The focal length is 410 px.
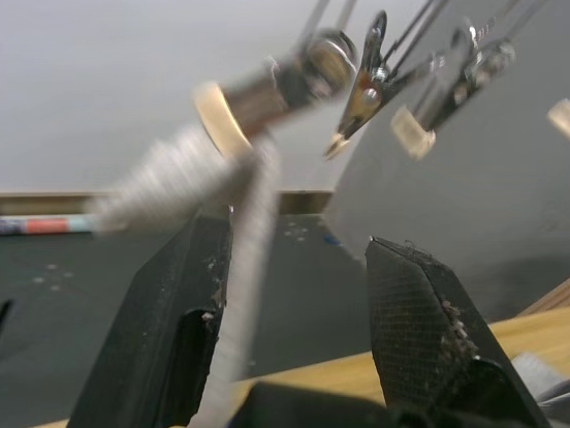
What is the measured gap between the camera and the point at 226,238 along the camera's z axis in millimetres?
76

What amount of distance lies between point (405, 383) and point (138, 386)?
46 mm

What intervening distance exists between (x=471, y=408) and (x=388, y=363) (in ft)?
0.060

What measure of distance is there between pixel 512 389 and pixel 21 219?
3.349 ft

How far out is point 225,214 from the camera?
8.3cm

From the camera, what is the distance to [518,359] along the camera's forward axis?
32.8 cm

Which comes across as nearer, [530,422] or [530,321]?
[530,422]

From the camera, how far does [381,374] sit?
0.266 ft

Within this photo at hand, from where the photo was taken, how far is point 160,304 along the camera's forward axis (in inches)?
2.44

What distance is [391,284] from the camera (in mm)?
86

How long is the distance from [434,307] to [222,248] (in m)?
0.038

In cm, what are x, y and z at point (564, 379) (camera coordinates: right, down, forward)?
(21.6, 12.8, 31.6)

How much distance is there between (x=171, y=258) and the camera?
71 mm

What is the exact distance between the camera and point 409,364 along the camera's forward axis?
2.84 inches

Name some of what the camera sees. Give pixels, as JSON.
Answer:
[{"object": "sock", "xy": [243, 268]}]

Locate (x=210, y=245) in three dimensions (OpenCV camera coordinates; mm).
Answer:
(-14, 6, 73)

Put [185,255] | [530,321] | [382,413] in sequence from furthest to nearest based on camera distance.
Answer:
[530,321] > [185,255] > [382,413]

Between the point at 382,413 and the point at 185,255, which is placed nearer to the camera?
the point at 382,413
